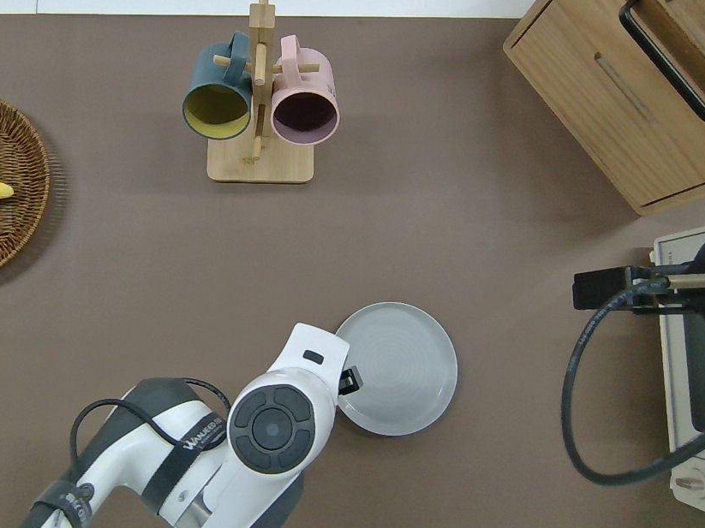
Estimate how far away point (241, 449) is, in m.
0.46
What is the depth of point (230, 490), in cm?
47.7
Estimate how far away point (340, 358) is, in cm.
61.9
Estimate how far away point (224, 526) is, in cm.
48.4
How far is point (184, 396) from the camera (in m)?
0.54
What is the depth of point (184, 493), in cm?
49.4
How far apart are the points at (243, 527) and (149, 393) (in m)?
0.14
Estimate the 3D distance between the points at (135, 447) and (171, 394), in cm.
5.4
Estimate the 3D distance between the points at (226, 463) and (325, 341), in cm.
18.8
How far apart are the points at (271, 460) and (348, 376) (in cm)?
26.2
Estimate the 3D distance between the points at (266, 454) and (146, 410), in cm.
12.1
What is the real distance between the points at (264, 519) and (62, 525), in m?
0.16
